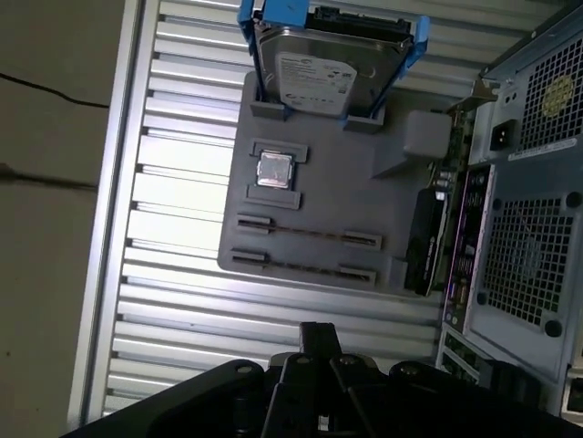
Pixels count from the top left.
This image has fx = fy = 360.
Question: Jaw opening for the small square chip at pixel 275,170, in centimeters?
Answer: 3.5

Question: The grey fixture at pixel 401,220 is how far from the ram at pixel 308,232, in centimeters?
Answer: 9.6

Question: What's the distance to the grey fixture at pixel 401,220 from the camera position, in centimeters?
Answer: 36.9

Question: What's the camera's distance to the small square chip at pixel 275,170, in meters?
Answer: 0.357

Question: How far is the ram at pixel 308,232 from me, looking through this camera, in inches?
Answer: 14.5

